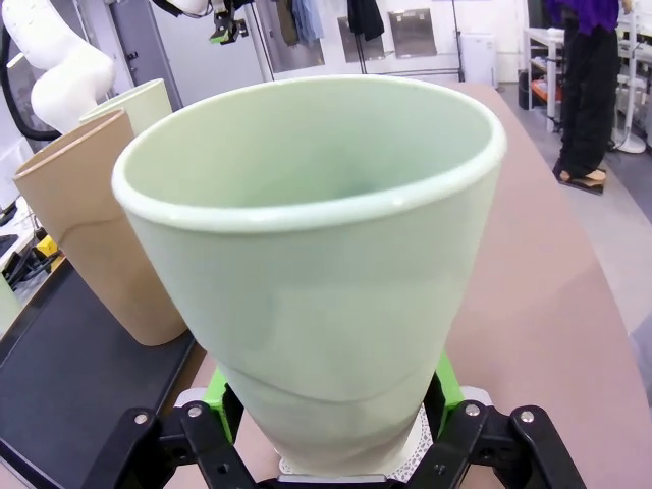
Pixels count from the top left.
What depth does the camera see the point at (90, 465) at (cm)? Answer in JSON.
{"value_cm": 16.9}
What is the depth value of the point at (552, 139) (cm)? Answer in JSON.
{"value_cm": 218.6}
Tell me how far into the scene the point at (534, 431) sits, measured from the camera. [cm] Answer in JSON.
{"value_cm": 7.9}
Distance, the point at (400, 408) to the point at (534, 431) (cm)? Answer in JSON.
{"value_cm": 3.7}
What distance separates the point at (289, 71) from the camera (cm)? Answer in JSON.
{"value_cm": 360.9}
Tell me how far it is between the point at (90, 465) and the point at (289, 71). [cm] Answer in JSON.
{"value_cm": 403.5}
